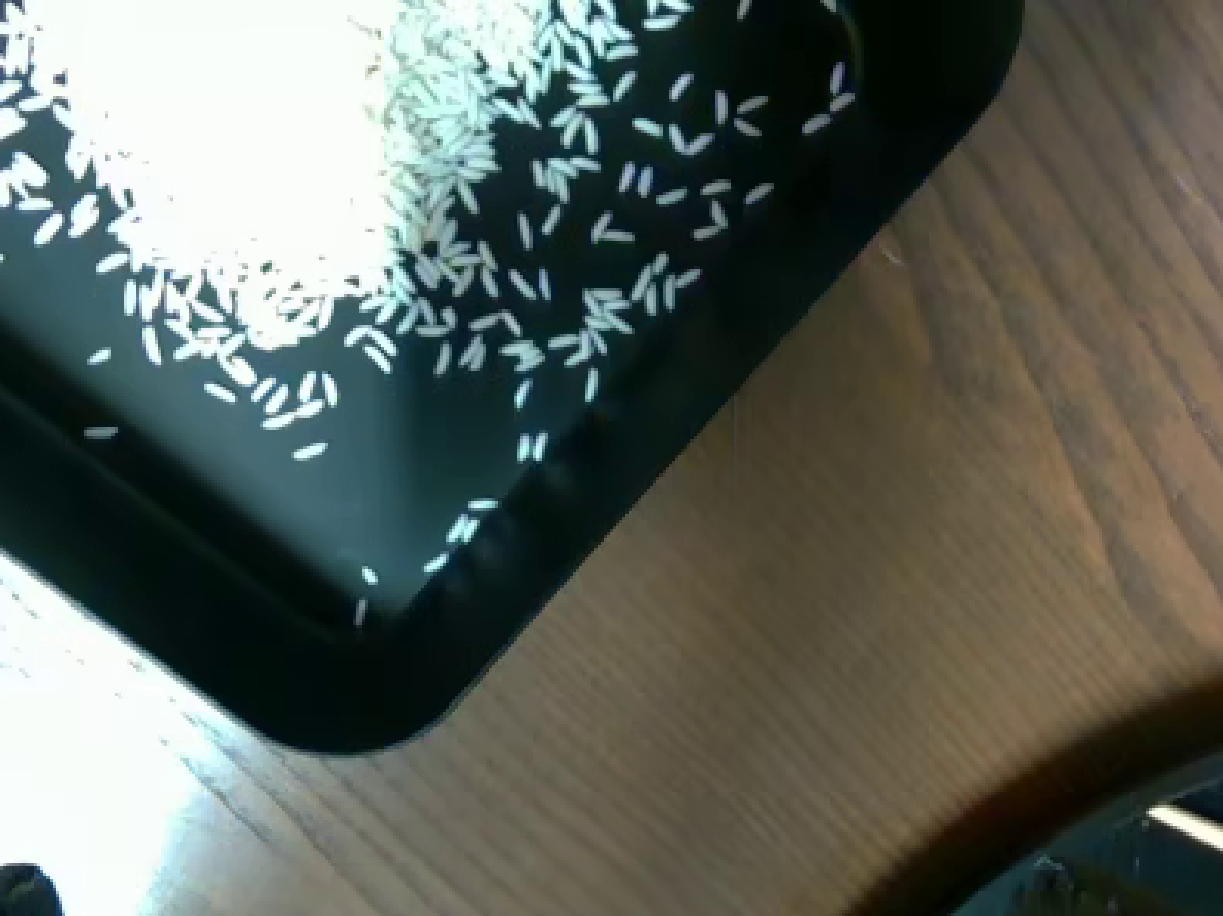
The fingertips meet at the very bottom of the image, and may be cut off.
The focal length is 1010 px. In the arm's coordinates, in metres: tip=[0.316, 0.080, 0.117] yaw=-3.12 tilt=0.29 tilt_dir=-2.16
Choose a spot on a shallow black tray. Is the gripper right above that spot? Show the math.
Shallow black tray: at (193, 558)
Where the gripper would land: (444, 611)
Offset right in the image ≈ -0.049 m
Offset up in the image ≈ 0.009 m
Image right, in the arm's axes = (cos(yaw), sin(yaw)) = (cos(-3.12), sin(-3.12)) = (-1.000, -0.022)
Image up, in the arm's axes = (-sin(yaw), cos(yaw)) = (0.022, -1.000)
Move = offset right * image right + offset up * image up = -0.049 * (-1.000, -0.022) + 0.009 * (0.022, -1.000) = (0.049, -0.008) m
New position = tip + move = (0.316, 0.080) + (0.049, -0.008) = (0.365, 0.072) m
Distance to move = sqrt(0.049^2 + (-0.008)^2) = 0.050 m
Lined up (within 0.02 m)? 0.050 >= 0.02, so no
